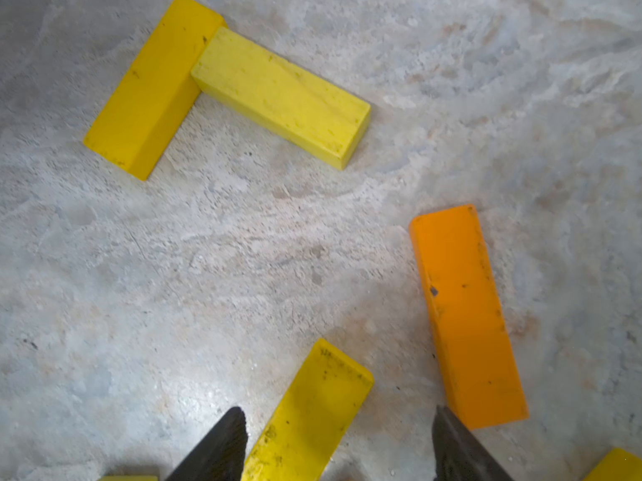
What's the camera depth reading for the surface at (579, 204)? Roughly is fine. I'd estimate 5 inches.
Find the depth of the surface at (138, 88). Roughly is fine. That's 6 inches.
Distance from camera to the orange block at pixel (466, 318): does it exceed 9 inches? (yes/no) No.
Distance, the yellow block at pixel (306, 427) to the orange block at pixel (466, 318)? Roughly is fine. Around 3 inches.
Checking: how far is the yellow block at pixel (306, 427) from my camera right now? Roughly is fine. Roughly 5 inches from the viewpoint.
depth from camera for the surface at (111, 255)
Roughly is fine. Around 6 inches.
